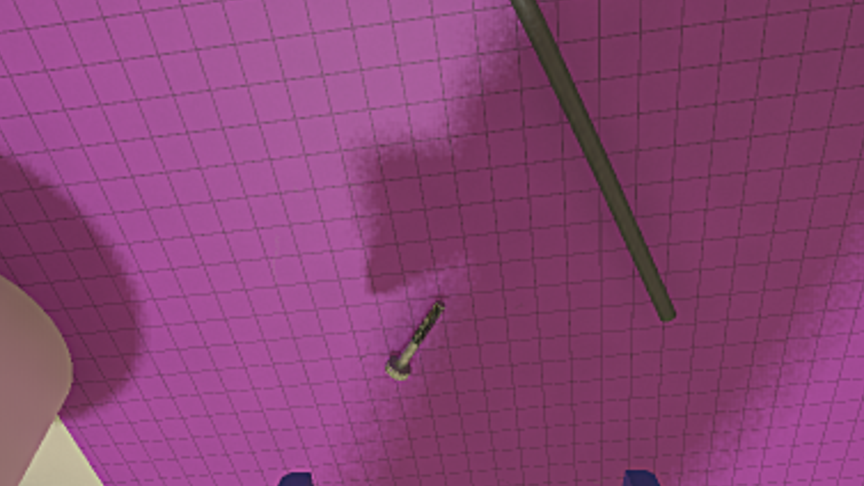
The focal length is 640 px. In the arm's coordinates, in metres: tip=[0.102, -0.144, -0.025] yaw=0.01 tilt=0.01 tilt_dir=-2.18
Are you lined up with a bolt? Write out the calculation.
Bolt: at (413, 345)
Going straight down, the gripper lands at: (467, 311)
Offset right in the image ≈ -0.014 m
Offset up in the image ≈ -0.007 m
Image right, in the arm's axes = (cos(yaw), sin(yaw)) = (cos(0.01), sin(0.01)) = (1.000, 0.010)
Image up, in the arm's axes = (-sin(yaw), cos(yaw)) = (-0.010, 1.000)
Move = offset right × image right + offset up × image up = -0.014 × (1.000, 0.010) + (-0.007) × (-0.010, 1.000) = (-0.014, -0.007) m
New position = tip + move = (0.102, -0.144) + (-0.014, -0.007) = (0.088, -0.151) m
Length of the move = √((-0.014)² + (-0.007)²) = 0.016 m
Lined up (within 0.02 m)? 0.016 < 0.02, so yes
